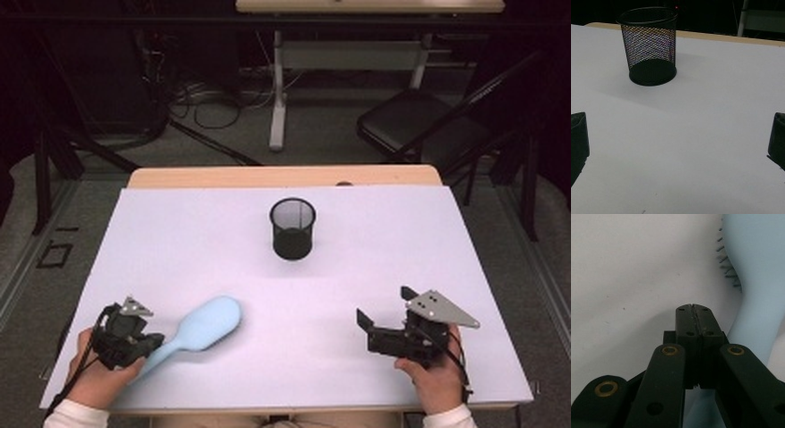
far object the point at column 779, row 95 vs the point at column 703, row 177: the point at column 779, row 95
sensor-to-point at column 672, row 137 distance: 22.6 centimetres
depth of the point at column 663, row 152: 21.1 centimetres
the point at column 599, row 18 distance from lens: 142.3 centimetres
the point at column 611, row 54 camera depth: 40.5 centimetres
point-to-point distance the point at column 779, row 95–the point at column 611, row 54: 32.4 centimetres
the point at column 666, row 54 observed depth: 28.8 centimetres
